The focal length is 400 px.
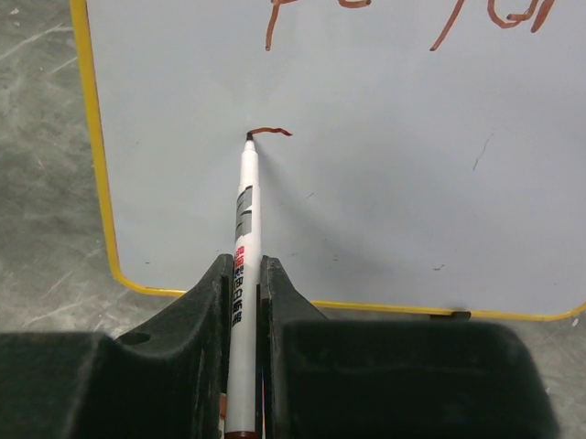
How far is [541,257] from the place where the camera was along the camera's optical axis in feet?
0.883

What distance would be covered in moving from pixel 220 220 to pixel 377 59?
118 millimetres

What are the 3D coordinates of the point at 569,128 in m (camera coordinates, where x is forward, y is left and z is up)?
(0.201, -0.134, 0.044)

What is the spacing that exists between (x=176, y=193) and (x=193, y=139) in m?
0.035

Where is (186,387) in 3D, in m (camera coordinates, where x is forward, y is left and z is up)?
(0.060, 0.016, -0.026)

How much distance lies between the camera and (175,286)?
0.860 feet

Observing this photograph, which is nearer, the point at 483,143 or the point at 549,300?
the point at 483,143

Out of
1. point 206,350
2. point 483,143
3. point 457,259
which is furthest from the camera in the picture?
point 457,259

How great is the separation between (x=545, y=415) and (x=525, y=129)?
0.660 ft

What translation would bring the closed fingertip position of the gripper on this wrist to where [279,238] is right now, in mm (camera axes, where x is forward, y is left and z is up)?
(91, -7, 7)

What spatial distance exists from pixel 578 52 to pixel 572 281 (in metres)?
0.178

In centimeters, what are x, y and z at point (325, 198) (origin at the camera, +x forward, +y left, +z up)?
(22.1, -1.7, 1.2)

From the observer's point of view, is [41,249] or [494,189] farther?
[41,249]

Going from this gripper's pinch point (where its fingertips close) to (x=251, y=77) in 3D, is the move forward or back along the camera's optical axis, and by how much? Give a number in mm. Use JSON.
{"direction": "forward", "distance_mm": 22}

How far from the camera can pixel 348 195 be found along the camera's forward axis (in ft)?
0.723

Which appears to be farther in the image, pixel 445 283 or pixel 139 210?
pixel 445 283

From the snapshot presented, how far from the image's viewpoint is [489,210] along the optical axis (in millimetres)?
236

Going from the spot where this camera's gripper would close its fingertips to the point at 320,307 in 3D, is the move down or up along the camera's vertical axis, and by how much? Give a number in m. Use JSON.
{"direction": "down", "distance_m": 0.050}

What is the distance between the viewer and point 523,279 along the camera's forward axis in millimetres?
284

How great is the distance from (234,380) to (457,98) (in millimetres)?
156

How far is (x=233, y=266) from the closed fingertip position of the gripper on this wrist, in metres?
0.014

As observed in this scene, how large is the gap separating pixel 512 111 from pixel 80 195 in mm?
277

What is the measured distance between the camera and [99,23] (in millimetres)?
149

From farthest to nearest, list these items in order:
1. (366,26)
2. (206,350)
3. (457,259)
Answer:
1. (457,259)
2. (366,26)
3. (206,350)

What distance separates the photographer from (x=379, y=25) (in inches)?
6.30

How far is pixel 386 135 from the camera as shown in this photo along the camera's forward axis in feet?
0.643

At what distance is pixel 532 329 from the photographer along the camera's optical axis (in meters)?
0.357
